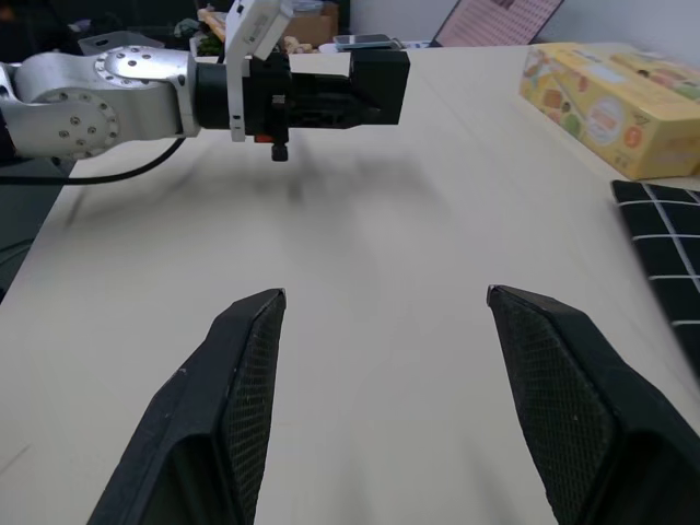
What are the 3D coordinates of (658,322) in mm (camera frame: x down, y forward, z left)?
(38, 273, -202)

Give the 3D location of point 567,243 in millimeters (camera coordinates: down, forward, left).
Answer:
(-14, 330, -171)

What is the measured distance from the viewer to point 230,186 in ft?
1.205

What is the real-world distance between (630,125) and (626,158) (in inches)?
1.16

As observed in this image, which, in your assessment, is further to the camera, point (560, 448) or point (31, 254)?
point (31, 254)

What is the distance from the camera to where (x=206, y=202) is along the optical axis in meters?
0.350

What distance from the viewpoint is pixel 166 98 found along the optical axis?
1.023 feet

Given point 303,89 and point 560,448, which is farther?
point 303,89

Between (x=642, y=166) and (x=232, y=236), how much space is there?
368 mm

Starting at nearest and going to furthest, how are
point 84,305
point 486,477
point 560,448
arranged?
1. point 560,448
2. point 486,477
3. point 84,305

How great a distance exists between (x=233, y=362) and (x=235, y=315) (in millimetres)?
14

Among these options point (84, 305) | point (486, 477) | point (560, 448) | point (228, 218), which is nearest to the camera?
point (560, 448)

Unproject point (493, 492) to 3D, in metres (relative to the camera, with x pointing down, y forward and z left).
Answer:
(0.105, 0.194, -0.068)

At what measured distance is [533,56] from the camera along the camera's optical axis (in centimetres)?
51.2

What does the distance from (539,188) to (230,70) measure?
0.915 ft

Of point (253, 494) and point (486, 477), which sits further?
point (486, 477)

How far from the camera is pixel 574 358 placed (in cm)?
6.8

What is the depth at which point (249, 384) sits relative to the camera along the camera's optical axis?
0.233 feet

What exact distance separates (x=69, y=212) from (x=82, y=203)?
1.3 centimetres

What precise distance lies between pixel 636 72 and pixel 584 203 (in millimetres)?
194

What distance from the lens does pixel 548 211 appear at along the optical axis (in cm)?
36.1

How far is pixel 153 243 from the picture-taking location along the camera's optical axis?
12.34 inches

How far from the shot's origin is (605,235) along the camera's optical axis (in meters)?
0.338
